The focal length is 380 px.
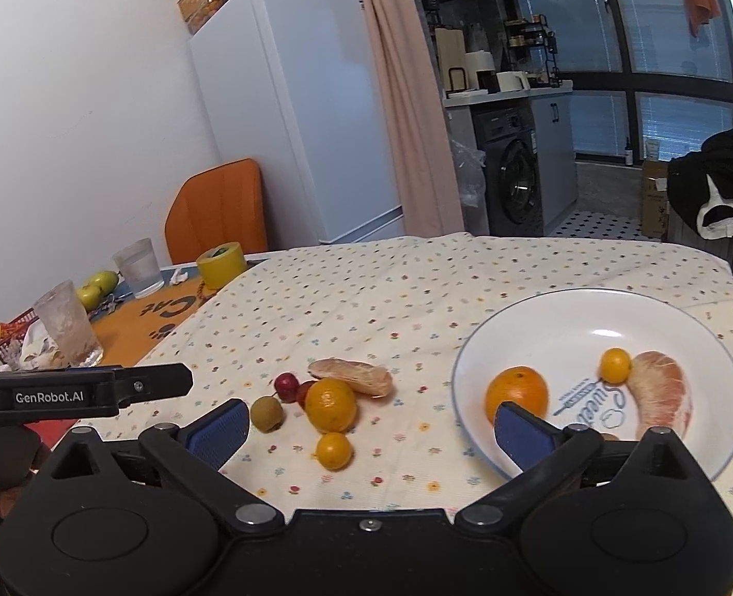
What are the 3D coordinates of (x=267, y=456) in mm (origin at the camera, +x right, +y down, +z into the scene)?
(-74, 118, 264)

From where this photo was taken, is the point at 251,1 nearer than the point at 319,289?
No

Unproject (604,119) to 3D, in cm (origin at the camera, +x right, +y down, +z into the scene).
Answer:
(163.9, -125.2, 208.8)

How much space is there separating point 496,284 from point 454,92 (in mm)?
1461

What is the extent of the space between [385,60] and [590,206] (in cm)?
202.0

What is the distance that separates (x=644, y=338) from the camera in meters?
0.244

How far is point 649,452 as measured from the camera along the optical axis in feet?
0.213

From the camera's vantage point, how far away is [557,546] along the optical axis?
1.71 inches

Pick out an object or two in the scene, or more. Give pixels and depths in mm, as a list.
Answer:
- half-filled plate (556,310): 288 mm

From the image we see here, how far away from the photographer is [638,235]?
191.5cm

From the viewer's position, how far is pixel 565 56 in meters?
2.047

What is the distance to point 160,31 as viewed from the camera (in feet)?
3.388

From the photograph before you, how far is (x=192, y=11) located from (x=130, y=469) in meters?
1.546

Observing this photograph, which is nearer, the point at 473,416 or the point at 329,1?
the point at 473,416

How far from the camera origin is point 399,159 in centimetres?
122.1

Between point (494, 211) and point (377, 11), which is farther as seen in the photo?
point (494, 211)

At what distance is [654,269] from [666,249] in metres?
0.077

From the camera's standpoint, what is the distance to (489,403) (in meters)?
0.224
